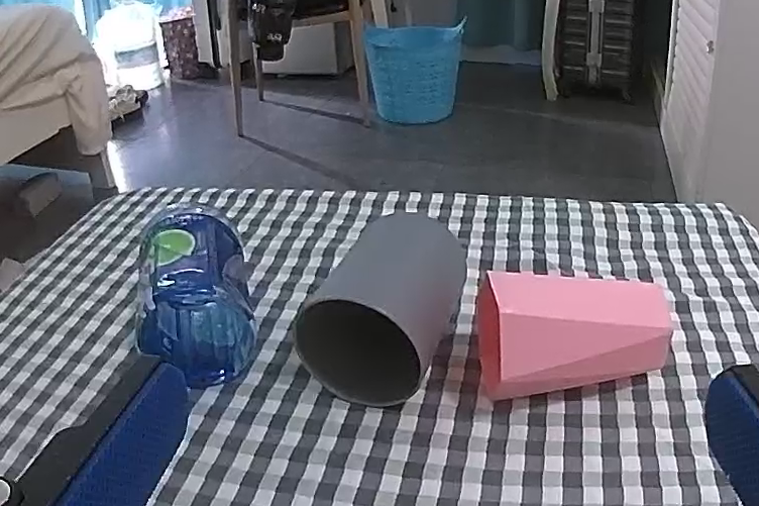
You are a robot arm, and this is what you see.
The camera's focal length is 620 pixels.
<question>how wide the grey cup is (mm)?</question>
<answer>64 millimeters</answer>
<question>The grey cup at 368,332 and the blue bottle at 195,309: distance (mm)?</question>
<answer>101 millimeters</answer>
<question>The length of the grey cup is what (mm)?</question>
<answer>114 millimeters</answer>
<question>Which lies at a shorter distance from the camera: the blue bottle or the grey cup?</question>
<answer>the blue bottle</answer>
